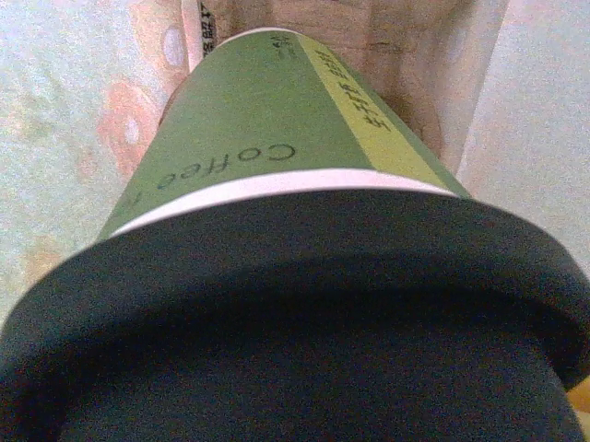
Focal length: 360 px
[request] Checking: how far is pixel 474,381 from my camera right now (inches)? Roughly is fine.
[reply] 2 inches
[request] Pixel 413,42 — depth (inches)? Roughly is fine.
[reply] 6 inches
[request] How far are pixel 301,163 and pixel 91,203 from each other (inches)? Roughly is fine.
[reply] 7 inches
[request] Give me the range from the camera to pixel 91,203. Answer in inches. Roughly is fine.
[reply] 7 inches
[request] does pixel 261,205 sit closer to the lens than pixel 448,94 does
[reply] yes
